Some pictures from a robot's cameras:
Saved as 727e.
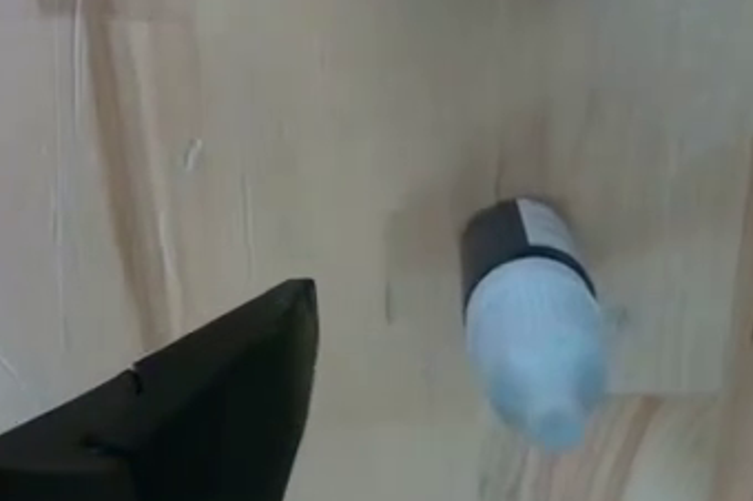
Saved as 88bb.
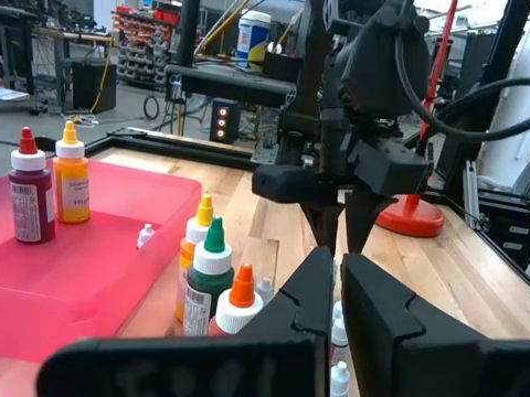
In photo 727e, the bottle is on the right.
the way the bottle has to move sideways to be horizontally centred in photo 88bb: right.
